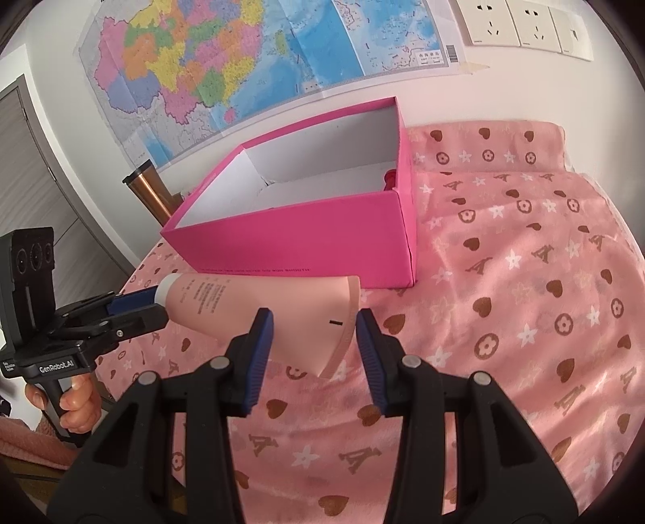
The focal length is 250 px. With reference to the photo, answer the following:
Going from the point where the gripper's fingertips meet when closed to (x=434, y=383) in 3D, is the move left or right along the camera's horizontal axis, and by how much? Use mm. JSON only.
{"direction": "right", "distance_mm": 37}

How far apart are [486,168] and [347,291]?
33.6 centimetres

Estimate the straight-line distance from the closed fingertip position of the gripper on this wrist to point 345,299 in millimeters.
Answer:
21

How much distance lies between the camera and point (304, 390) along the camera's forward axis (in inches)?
7.12

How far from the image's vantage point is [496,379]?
12.0cm

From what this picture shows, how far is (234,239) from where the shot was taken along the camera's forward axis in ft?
0.769

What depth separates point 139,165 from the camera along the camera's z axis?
64.0 cm

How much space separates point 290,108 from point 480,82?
1.065ft

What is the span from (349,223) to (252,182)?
0.332 metres

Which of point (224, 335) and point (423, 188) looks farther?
point (423, 188)

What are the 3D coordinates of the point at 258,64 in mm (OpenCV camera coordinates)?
(-95, -328, 332)

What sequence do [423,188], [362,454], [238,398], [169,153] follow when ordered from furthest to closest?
[169,153] > [423,188] > [362,454] > [238,398]

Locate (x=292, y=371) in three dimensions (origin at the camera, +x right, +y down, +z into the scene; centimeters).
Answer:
(-1.7, 10.3, 19.9)

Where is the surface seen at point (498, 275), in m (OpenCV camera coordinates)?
(0.163, 0.020, 0.173)

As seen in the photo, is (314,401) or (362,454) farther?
(314,401)

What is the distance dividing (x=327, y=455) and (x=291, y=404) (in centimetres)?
5.4

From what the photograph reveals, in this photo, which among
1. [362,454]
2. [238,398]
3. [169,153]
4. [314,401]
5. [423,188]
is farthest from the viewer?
[169,153]

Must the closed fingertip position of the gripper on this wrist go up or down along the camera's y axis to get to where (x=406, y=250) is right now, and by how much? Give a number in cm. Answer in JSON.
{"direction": "up", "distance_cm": 3.8}

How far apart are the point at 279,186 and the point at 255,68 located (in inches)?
9.20

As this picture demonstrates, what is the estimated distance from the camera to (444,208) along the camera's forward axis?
0.852 ft

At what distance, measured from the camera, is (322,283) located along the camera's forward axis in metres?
0.142

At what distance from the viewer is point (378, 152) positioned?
1.190 ft

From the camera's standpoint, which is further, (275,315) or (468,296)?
(468,296)

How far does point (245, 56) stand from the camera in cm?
32.3

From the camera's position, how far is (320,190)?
39.0cm

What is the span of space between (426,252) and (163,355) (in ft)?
1.126

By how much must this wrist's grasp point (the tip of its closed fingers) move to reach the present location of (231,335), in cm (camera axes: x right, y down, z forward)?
(-5.2, 1.5, 1.4)
